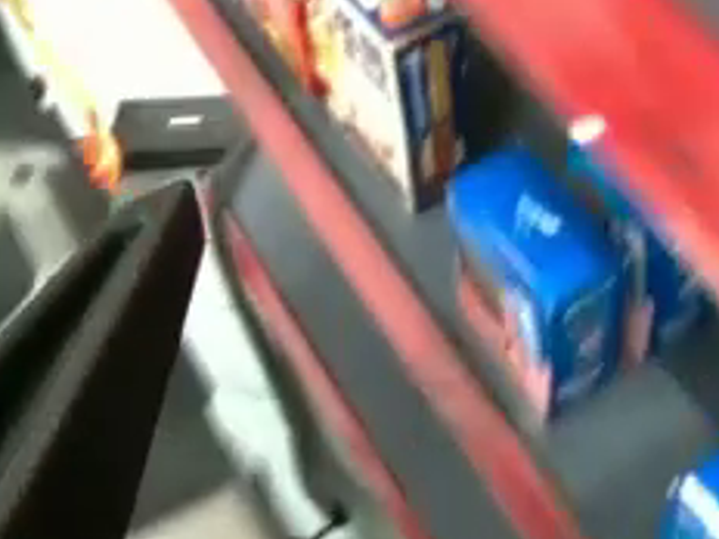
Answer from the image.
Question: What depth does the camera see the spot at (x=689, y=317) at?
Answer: Measured from the camera, the spot at (x=689, y=317) is 21.7 inches away.

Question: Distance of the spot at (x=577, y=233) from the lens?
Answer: The photo places the spot at (x=577, y=233) at a depth of 19.0 inches.

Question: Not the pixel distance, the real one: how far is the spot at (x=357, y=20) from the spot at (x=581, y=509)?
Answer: Measured in 3D, the distance from the spot at (x=357, y=20) to the spot at (x=581, y=509) is 11.3 inches.

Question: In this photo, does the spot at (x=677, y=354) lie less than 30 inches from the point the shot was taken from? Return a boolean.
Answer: True

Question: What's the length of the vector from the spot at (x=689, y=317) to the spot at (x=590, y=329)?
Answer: Between the spot at (x=689, y=317) and the spot at (x=590, y=329), the distance is 3.3 inches.

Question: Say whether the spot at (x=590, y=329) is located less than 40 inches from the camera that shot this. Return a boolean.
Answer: True

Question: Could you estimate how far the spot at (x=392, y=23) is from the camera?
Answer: The distance from the camera to the spot at (x=392, y=23) comes out to 21.1 inches.

